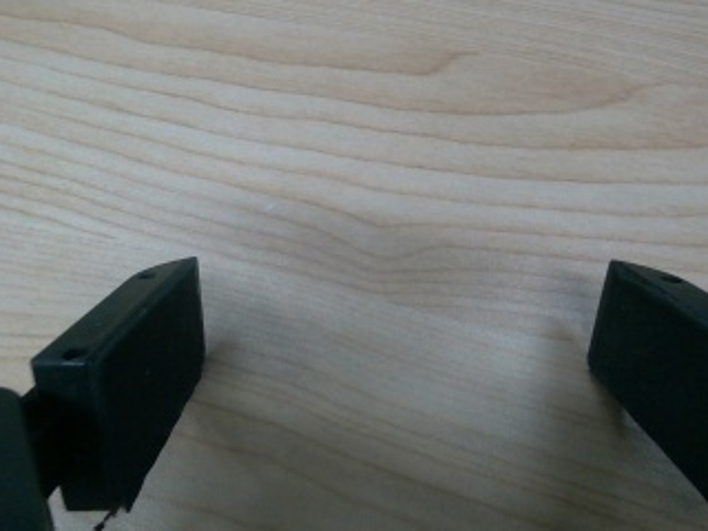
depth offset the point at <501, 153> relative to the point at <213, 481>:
3.5 centimeters
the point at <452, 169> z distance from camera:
12.6 centimeters
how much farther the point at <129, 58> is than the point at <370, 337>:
3.9 centimeters
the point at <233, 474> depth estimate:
9.5 centimeters
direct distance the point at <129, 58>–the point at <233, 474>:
12.5 centimeters
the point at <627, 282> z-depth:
8.1 centimeters
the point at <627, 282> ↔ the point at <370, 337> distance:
5.1 centimeters
